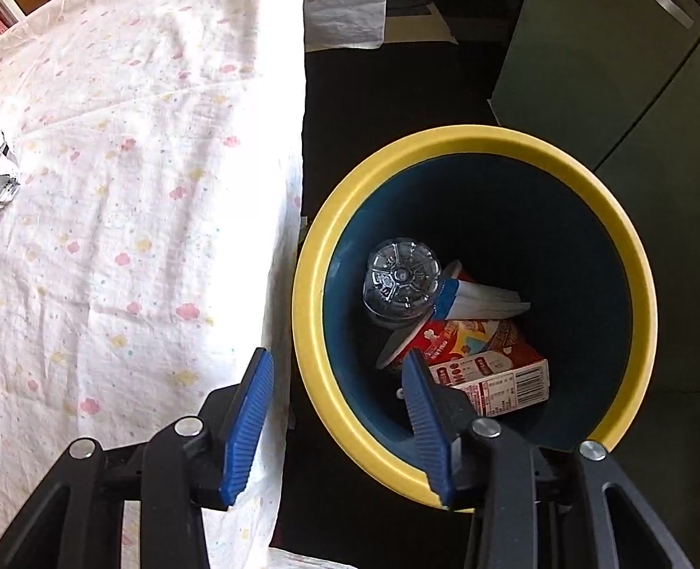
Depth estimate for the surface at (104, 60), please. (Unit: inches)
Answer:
Around 7.8 in.
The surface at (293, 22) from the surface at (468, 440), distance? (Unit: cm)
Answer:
Around 26.7 cm.
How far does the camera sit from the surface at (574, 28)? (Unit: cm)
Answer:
Around 43.6 cm.
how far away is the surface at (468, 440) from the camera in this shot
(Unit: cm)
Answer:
Around 7.7 cm.
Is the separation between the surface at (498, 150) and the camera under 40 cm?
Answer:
Yes.
